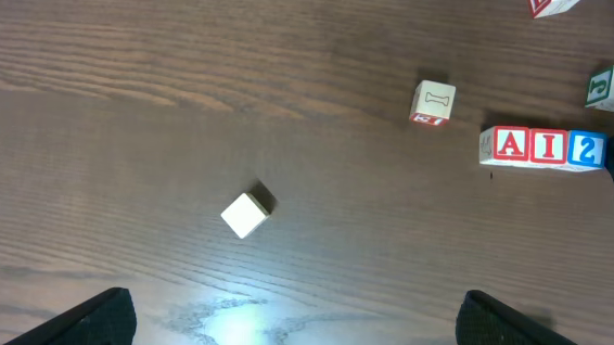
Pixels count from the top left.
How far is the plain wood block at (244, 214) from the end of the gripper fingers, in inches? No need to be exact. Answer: about 9 in
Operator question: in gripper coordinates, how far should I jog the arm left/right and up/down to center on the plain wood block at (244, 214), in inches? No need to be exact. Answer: left by 2 in, down by 4 in
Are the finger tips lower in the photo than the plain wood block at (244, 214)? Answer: yes
